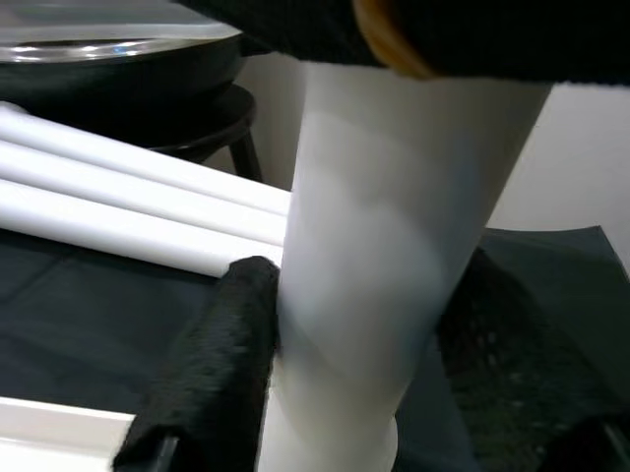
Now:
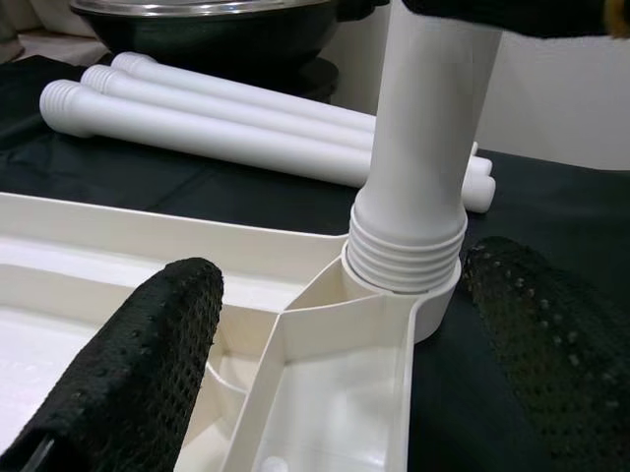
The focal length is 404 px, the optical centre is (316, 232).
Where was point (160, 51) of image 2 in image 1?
[26, 98]
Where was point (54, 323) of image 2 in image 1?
out of view
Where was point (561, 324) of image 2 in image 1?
on the gripper
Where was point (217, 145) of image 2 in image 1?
[75, 232]
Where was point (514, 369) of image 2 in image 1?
on the gripper
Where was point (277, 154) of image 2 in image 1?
[146, 244]
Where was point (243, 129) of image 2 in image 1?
[108, 211]
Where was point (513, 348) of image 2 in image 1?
on the gripper
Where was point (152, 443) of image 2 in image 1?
on the gripper
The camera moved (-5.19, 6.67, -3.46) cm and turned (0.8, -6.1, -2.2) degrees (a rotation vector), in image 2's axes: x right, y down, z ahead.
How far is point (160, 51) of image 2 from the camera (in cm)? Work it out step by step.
In image 1: (26, 98)
Lens distortion: small
With the camera's turn undone = (26, 98) rotated by (-0.8, 6.1, 2.2) degrees = (93, 103)
Disparity in x = 93 - 160 = -67 px
Pixels from centre = 93 - 316 = -223 px
Depth = (focal length * move right - pixels from centre * move ahead) / disparity = (404 * (-5.19) - (-223) * (-3.46)) / (-67) = (-2096.76 - 771.58) / (-67) = -2868.34 / (-67) = 42.8 cm
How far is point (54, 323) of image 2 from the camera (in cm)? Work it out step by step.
In image 1: out of view, so can't triangulate
Depth ≈ 19.6 cm
